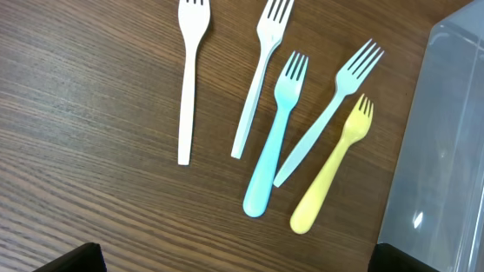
Operator: The white fork at (193, 31), relative to the gripper: left side or right side? Use a full sentence.
Robot: With the gripper as reference, the white fork at (193, 31) sits to the left.
Operator: How far are the gripper fingertips from the white handle at (249, 109)? A rough figure will do. Use a full sentence.
Robot: The separation between the fingertips and the white handle at (249, 109) measures 7 in.
Operator: Which vertical way does the arm shift, in its camera's picture, to aim straight at the white fork at (193, 31)? Use a full sentence.
Robot: To be aimed dead at the white fork at (193, 31), I should move in my camera view up.
